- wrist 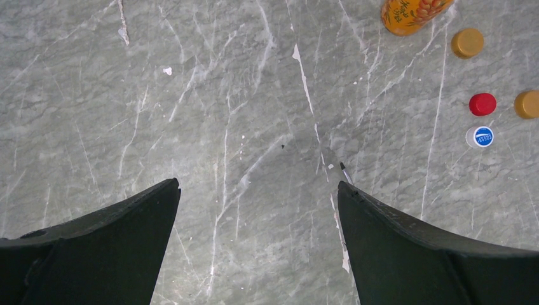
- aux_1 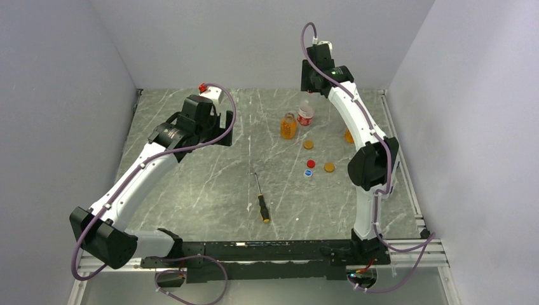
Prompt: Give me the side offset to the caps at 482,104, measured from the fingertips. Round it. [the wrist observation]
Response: 12 in to the right, roughly.

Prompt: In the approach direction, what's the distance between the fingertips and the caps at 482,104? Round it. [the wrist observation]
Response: I'd say 8 in.

